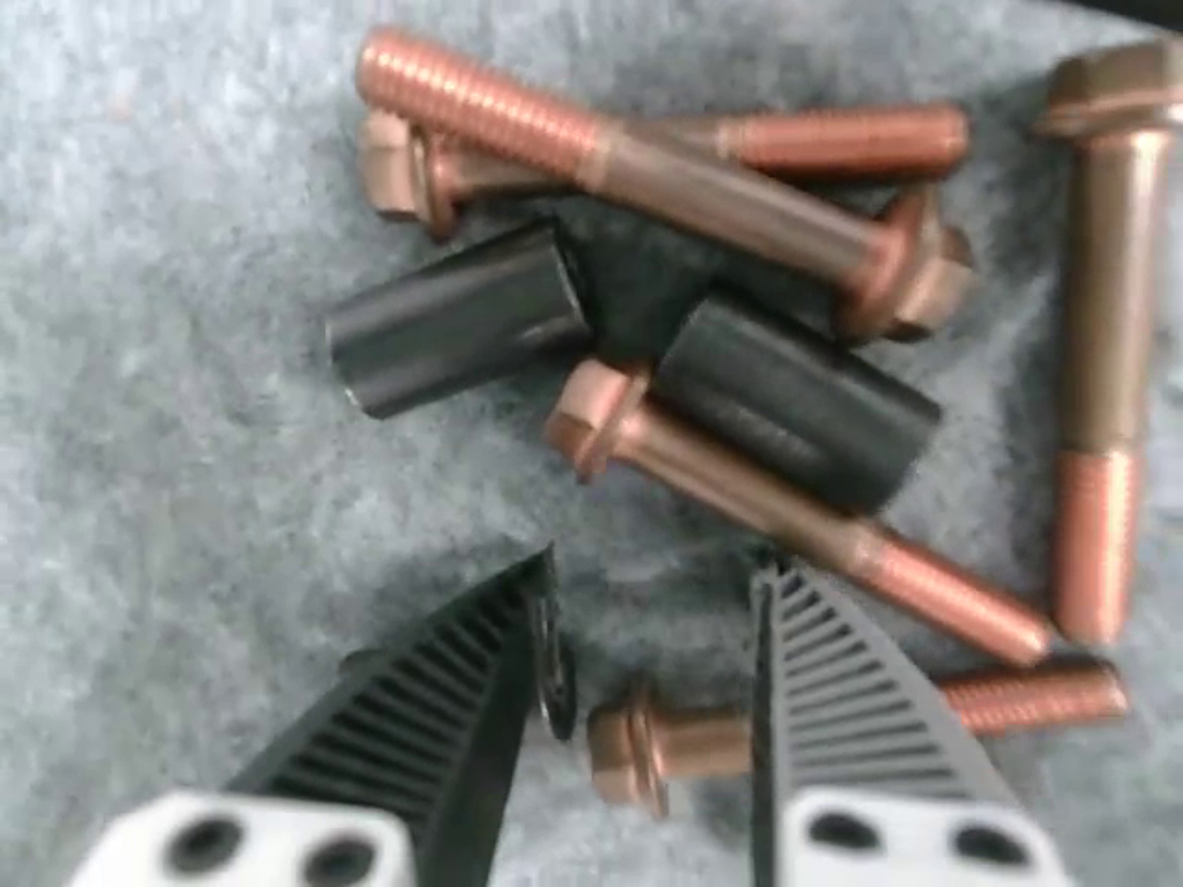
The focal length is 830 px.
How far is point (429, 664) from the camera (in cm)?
10.2
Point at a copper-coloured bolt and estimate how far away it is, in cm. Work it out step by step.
Location: (901, 268)
Edges: (422, 125), (969, 285)
Apparent size = √((969 - 422)² + (285 - 125)²) = 570 px
Actual size ≈ 6.8 cm
Distance = focal length · actual size / apparent size = 830 · 6.8 / 570 = 9.9 cm
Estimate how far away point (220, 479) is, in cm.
13.4
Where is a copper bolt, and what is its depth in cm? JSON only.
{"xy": [1115, 100], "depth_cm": 9.1}
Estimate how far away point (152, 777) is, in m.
0.150
